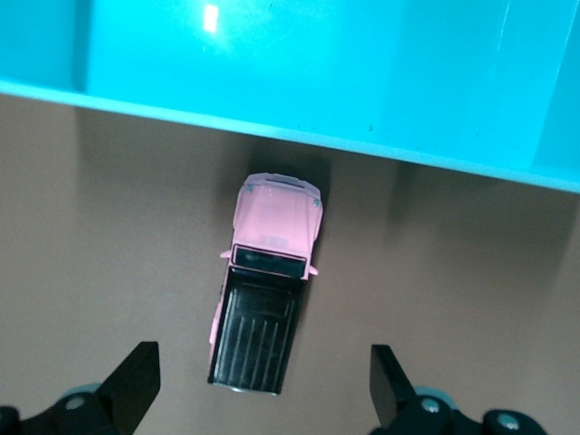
1. Say how far the surface at (331, 277) is from the surface at (137, 227).
(a) 133 mm (b) 63 mm (c) 30 mm (d) 14 mm
(a)
2. Let me know the depth of the surface at (518, 24).
(a) 226 mm (b) 662 mm (c) 323 mm (d) 462 mm
(a)
3. What distance is the surface at (137, 227) from the camera at?
(a) 234 mm (b) 398 mm
(a)
4. Which one is deeper in the image, the surface at (176, 37) or the surface at (554, 395)?
(a) the surface at (554, 395) (b) the surface at (176, 37)
(a)
5. Is the surface at (362, 52) in front of the surface at (509, 335), as seen from the camera?
(a) Yes (b) No
(a)
6. Is the surface at (331, 277) at less than 170 mm from the camera?
(a) Yes (b) No
(b)
